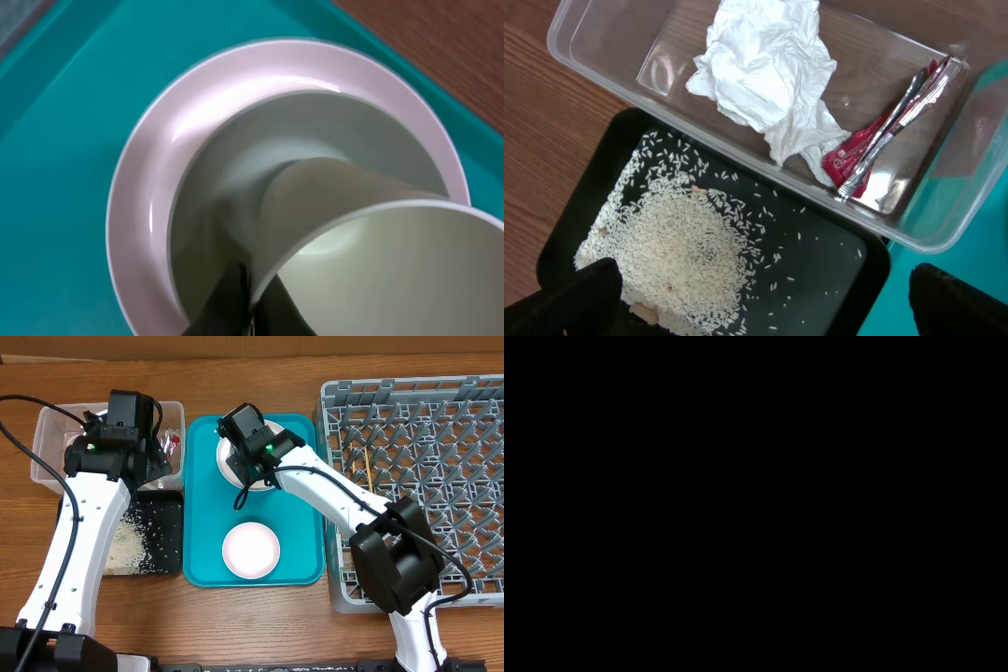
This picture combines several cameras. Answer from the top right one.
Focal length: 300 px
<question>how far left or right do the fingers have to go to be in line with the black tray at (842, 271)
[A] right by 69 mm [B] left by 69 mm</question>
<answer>[A] right by 69 mm</answer>
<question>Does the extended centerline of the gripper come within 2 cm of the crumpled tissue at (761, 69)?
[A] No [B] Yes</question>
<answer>[A] No</answer>
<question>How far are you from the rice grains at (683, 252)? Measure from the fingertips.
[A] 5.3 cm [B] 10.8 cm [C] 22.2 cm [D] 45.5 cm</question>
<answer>[C] 22.2 cm</answer>
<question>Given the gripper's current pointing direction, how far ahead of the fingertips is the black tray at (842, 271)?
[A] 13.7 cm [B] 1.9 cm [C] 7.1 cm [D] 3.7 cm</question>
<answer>[A] 13.7 cm</answer>
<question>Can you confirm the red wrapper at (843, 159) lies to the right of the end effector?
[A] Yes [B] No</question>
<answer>[A] Yes</answer>
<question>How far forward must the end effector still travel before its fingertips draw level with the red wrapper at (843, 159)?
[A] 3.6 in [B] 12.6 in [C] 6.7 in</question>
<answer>[C] 6.7 in</answer>
